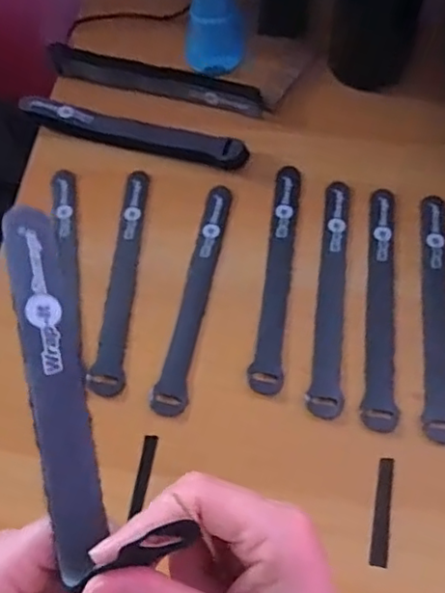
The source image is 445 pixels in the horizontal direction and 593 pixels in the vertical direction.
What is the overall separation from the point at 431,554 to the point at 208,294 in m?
0.241

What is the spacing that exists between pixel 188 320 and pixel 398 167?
223mm

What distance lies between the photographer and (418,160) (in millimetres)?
531

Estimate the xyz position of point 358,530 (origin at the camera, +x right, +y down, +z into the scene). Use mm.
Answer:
(90, 154, 383)

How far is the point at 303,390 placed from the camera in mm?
428

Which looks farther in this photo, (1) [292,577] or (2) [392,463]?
(2) [392,463]

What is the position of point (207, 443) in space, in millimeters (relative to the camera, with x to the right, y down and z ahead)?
(-11, 103, 415)

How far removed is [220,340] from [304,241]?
0.357 ft

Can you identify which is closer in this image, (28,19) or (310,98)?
(310,98)

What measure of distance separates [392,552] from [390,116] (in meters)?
0.371

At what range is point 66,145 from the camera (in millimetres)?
544

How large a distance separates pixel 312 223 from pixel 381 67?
0.163 m

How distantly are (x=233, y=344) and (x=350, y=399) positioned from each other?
94 mm

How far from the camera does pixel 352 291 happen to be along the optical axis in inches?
18.33

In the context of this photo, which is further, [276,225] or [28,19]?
[28,19]

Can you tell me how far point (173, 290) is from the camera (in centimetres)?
47.4

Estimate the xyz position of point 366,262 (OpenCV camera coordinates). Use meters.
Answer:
(0.111, -0.025, 0.478)

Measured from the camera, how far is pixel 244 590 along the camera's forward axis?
0.200m

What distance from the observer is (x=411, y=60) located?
582 millimetres

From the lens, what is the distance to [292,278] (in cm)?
47.5

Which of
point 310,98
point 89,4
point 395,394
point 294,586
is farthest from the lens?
point 89,4

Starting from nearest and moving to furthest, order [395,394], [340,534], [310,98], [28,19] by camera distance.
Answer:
[340,534], [395,394], [310,98], [28,19]

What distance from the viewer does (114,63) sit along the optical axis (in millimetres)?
597
